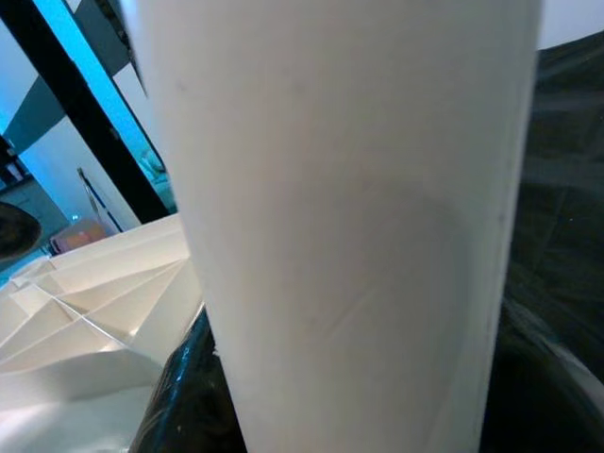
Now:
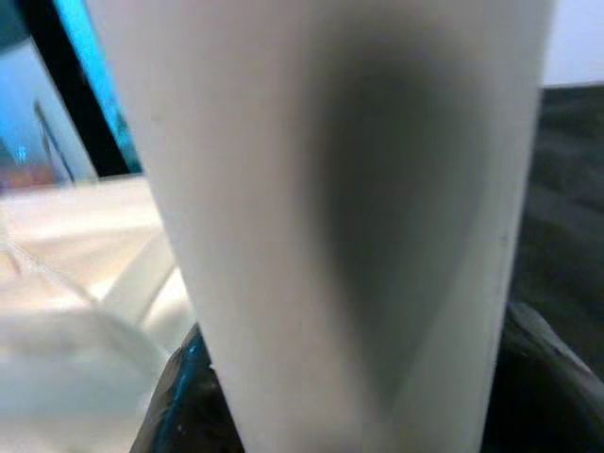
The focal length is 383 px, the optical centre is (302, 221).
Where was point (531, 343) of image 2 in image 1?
on the gripper
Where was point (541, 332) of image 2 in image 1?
on the gripper
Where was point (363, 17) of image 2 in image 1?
out of view
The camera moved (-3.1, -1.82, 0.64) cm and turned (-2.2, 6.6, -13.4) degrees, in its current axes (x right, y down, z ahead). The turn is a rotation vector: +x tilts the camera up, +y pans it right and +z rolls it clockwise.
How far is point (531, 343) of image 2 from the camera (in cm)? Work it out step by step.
Match in image 1: it moves with the camera, so can't triangulate
Estimated depth ≈ 6.3 cm
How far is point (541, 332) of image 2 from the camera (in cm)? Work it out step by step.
Match in image 1: it moves with the camera, so can't triangulate
Estimated depth ≈ 6.5 cm
